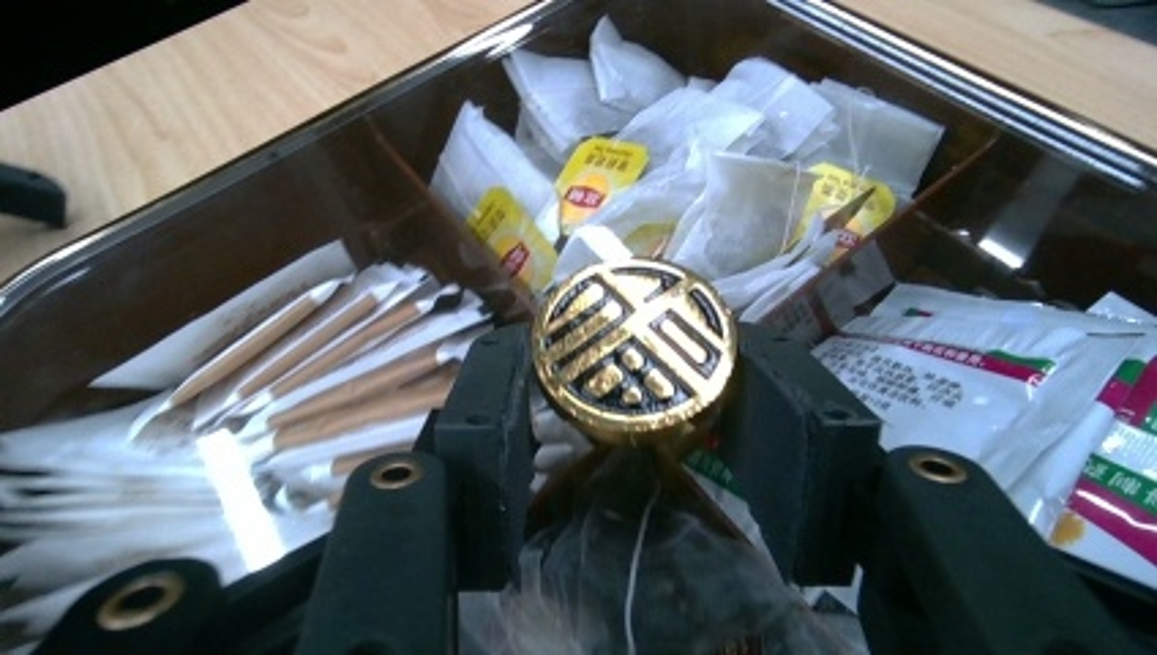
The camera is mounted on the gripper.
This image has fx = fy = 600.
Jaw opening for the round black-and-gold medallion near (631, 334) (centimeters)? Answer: 3.0
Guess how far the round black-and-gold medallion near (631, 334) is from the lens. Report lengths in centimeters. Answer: 8.9
